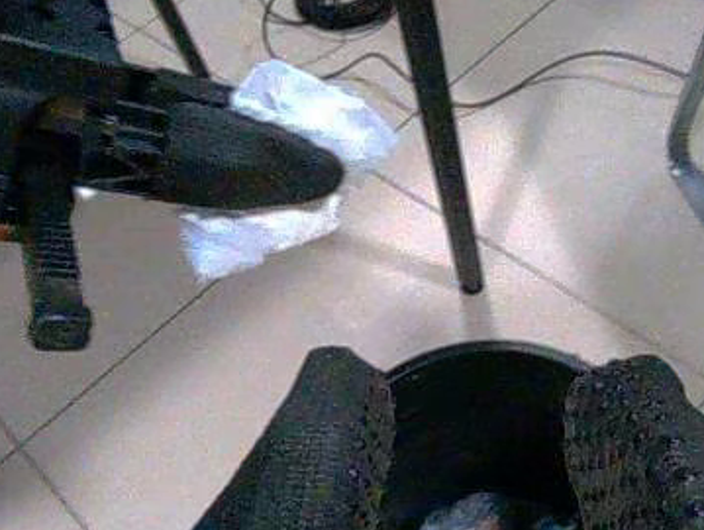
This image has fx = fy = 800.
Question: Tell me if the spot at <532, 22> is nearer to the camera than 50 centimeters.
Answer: no

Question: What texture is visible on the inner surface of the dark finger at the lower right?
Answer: It has a bumpy, studded texture.

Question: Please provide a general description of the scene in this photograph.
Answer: The photograph looks down at a tiled floor, with dark legs of furniture and black cables toward the top. At the left, a black gripper-like device is next to crumpled white material. At the bottom, two dark, textured fingers appear in front of a round black container with something crumpled inside.

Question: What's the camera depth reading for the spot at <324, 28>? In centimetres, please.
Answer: 124.1

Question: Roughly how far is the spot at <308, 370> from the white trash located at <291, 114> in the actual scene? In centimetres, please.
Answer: 15.5

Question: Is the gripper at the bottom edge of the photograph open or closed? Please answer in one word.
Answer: Open

